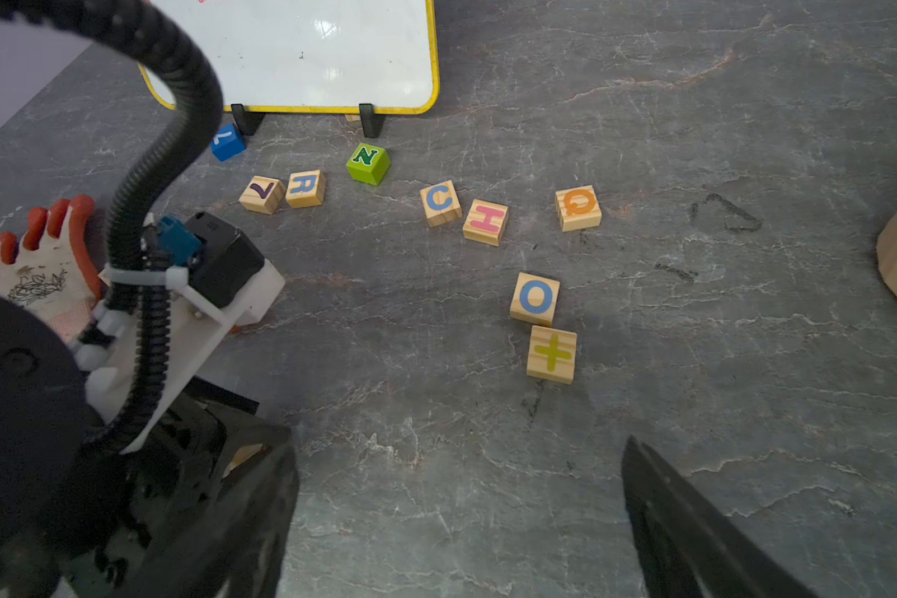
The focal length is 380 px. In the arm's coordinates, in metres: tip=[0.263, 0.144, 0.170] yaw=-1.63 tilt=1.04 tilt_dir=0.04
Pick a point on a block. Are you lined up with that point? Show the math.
Block: pixel (550, 362)
Going straight down, the gripper lands at: (498, 495)
Offset right in the image ~ 0.038 m
Offset up in the image ~ 0.069 m
Image right, in the arm's axes = (cos(yaw), sin(yaw)) = (cos(-1.63), sin(-1.63)) = (-0.059, -0.998)
Image up, in the arm's axes = (-sin(yaw), cos(yaw)) = (0.998, -0.059)
Move = offset right * image right + offset up * image up = 0.038 * (-0.059, -0.998) + 0.069 * (0.998, -0.059) = (0.067, -0.042) m
Target = tip + move = (0.263, 0.144) + (0.067, -0.042) = (0.330, 0.102) m
Distance to move = sqrt(0.067**2 + (-0.042)**2) = 0.079 m
Lined up (within 0.02 m)? 0.079 >= 0.02, so no
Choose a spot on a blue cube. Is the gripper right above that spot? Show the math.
Blue cube: pixel (229, 145)
Going straight down, the gripper lands at: (498, 495)
Offset right in the image ~ -0.269 m
Offset up in the image ~ 0.293 m
Image right, in the arm's axes = (cos(yaw), sin(yaw)) = (cos(-1.63), sin(-1.63)) = (-0.059, -0.998)
Image up, in the arm's axes = (-sin(yaw), cos(yaw)) = (0.998, -0.059)
Move = offset right * image right + offset up * image up = -0.269 * (-0.059, -0.998) + 0.293 * (0.998, -0.059) = (0.308, 0.251) m
Target = tip + move = (0.263, 0.144) + (0.308, 0.251) = (0.571, 0.395) m
Distance to move = sqrt(0.308**2 + 0.251**2) = 0.397 m
Lined up (within 0.02 m)? 0.397 >= 0.02, so no
